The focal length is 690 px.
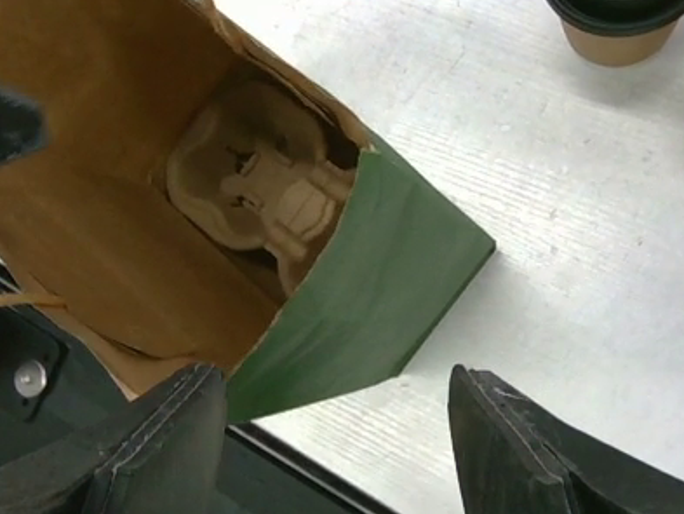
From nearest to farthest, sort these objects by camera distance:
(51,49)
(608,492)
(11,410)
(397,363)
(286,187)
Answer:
1. (608,492)
2. (51,49)
3. (397,363)
4. (286,187)
5. (11,410)

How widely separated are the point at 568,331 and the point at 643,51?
0.171m

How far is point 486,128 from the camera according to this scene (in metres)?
0.457

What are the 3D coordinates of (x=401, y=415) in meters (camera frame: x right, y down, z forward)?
(0.039, 0.104, 0.451)

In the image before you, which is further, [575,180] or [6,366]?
[6,366]

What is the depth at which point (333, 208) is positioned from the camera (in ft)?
1.432

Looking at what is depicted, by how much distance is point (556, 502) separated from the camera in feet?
0.248

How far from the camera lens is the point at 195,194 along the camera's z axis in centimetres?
46.9

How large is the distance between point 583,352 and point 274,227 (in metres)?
0.209

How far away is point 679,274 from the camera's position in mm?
408

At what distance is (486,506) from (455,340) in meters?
0.339

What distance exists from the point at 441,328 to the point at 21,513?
0.401m

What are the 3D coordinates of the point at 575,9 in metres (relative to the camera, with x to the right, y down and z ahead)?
(0.123, -0.131, 0.360)

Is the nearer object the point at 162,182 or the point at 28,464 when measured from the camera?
the point at 28,464

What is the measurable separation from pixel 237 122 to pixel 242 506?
267mm

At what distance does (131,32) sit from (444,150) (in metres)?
0.212

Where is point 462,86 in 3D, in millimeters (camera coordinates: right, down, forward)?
(82, -116, 466)

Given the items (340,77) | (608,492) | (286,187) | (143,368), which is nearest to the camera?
(608,492)

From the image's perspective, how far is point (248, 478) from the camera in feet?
1.575

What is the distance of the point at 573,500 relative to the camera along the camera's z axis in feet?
0.239

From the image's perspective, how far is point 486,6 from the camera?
18.40 inches

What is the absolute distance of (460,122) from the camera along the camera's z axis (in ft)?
1.520

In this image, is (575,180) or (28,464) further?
(575,180)
